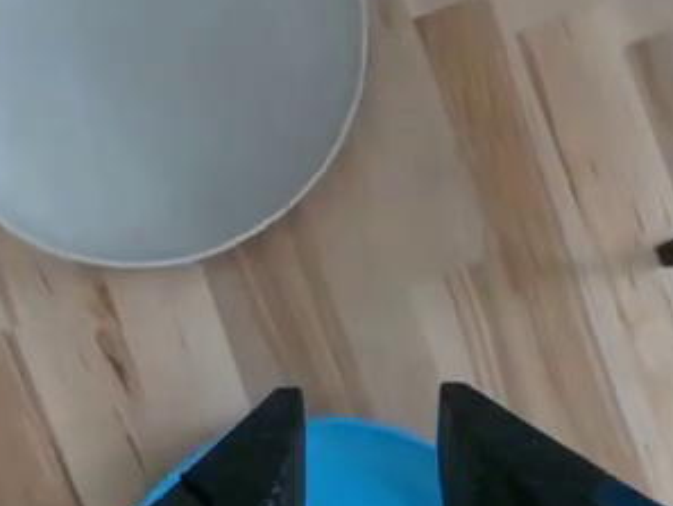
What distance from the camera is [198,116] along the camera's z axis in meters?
0.342

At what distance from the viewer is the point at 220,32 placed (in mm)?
345

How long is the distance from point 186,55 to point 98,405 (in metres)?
0.168

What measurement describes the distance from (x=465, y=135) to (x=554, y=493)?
0.297m

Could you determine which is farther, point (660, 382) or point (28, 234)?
point (660, 382)

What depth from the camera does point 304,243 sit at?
34.7cm

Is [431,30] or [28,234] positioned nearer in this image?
[28,234]

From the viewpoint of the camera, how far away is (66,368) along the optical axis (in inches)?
13.25

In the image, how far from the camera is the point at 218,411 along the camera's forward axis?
339mm

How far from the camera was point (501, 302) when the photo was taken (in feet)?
1.146

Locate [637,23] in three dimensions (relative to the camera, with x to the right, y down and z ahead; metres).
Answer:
(0.143, -0.109, 0.363)

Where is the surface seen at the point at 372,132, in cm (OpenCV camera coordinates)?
(1.7, -5.6, 35.3)

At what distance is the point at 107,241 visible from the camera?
1.065 ft

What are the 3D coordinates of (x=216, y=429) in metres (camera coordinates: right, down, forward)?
(-0.056, 0.083, 0.338)

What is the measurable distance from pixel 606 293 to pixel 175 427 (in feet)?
0.696

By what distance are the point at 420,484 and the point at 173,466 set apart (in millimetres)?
114

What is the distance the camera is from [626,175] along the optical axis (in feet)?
1.170

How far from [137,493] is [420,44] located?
0.250 metres

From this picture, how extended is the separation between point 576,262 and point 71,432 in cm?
25.1

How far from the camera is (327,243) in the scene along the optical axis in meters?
0.347

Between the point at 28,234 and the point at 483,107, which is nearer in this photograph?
the point at 28,234
